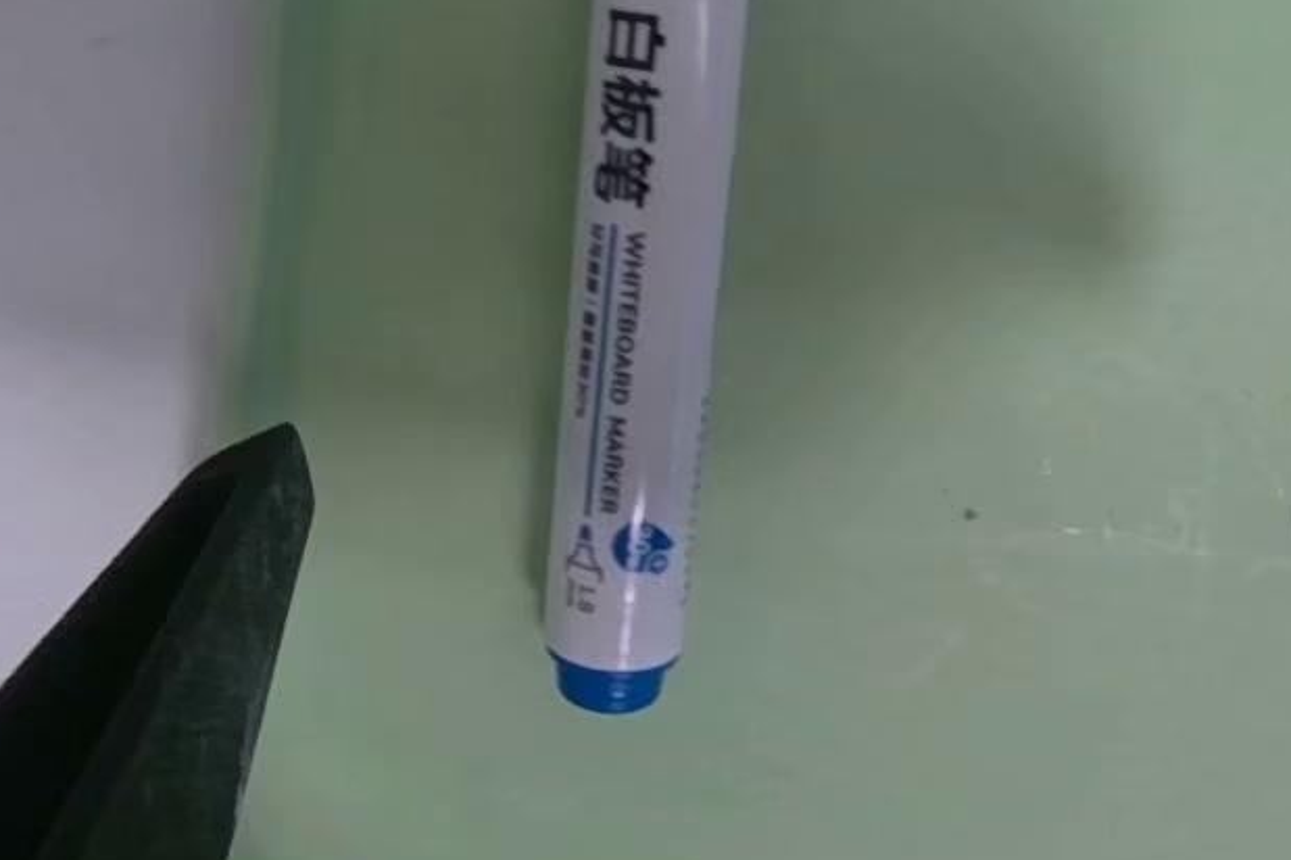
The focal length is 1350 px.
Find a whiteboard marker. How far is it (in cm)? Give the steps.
Position in the image: (658, 257)
Edge pixels: (577, 225), (724, 236)
Apparent size = √((724 - 577)² + (236 - 225)²) = 147 px
Real size ≈ 1.5 cm
Depth = focal length × real size / apparent size = 1350 × 1.5 / 147 = 13.8 cm
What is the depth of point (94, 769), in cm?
8.1
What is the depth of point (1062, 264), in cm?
15.6
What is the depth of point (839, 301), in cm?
15.6
